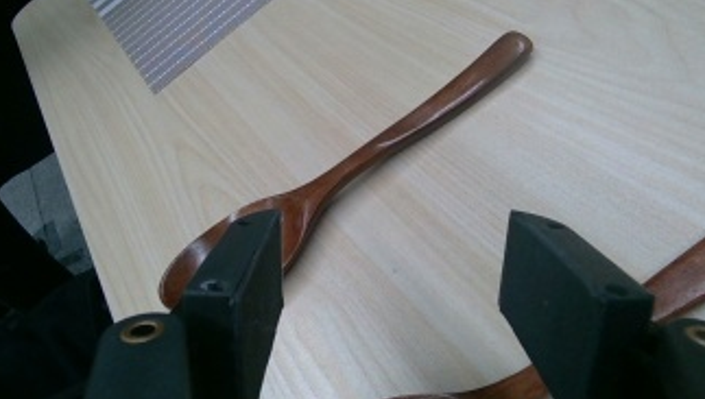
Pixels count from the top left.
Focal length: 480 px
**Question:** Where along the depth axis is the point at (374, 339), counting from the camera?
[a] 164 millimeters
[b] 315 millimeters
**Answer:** [a]

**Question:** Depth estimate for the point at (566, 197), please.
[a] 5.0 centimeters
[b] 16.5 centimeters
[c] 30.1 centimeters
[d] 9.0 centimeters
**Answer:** [b]

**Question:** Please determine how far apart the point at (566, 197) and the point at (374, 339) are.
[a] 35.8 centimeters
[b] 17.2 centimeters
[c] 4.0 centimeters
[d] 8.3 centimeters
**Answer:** [d]

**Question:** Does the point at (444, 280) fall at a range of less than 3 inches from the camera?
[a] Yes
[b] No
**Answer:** [b]

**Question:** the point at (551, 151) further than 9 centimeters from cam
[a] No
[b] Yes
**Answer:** [b]

